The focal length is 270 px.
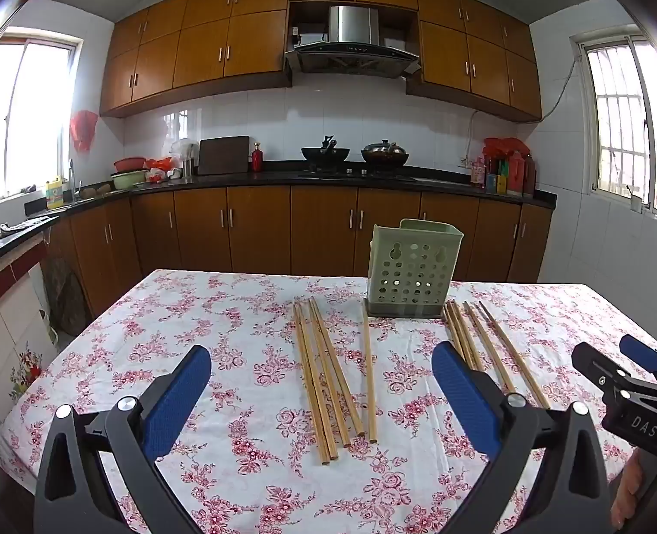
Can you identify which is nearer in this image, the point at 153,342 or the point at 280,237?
the point at 153,342

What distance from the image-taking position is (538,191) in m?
1.579

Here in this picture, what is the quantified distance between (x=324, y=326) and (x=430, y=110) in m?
2.053

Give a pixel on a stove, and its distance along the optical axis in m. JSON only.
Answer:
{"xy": [353, 172], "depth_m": 1.588}

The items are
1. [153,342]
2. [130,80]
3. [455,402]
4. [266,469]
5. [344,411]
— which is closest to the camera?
[455,402]

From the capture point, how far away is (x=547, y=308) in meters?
0.424

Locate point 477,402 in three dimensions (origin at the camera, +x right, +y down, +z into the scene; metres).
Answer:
(0.049, 0.044, 0.069)

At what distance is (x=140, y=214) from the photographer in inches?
56.25

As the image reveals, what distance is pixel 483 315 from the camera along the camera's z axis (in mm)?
405

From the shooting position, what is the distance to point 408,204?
1.459 meters

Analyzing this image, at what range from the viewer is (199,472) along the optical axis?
0.151m

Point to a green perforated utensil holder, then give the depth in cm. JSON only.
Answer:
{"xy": [414, 269], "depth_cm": 36.9}

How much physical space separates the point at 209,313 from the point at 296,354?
6.47 inches

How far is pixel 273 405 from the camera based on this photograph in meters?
0.235

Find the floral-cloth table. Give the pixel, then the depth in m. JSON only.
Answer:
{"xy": [219, 334], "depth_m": 0.336}

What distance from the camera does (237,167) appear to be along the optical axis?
1811 mm

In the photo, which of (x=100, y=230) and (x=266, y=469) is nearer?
(x=266, y=469)

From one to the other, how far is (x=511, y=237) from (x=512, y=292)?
4.452ft

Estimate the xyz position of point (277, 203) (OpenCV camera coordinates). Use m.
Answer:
(-0.281, -0.355, 1.447)

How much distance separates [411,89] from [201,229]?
5.764 feet

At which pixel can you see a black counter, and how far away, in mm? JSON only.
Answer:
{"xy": [280, 179], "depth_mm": 1406}
